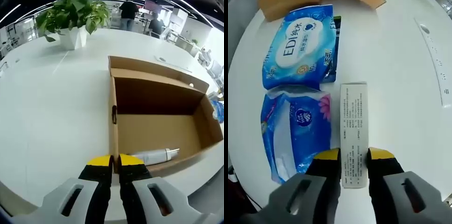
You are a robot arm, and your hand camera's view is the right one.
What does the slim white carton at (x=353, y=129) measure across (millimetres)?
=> 27 millimetres
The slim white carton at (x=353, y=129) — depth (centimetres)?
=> 10.1 centimetres
